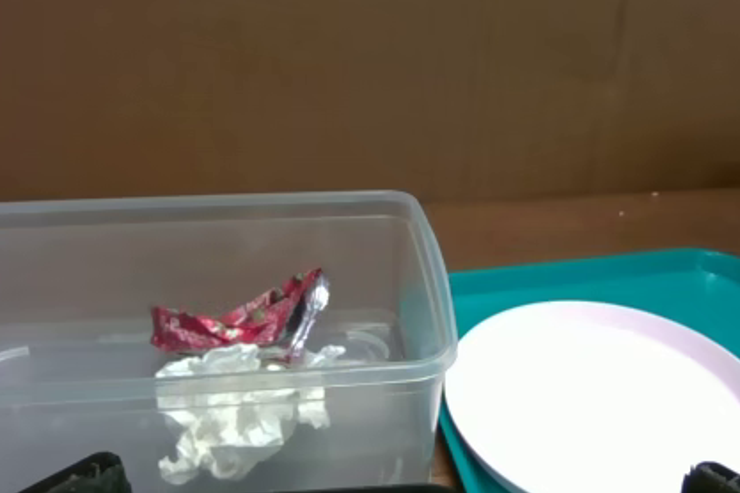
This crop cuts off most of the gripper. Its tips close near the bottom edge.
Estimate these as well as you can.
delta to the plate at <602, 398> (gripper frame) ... right: 11.7 centimeters, down: 14.2 centimeters, forward: 20.9 centimeters
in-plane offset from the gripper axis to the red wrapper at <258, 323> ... left: 8.7 centimeters, down: 9.6 centimeters
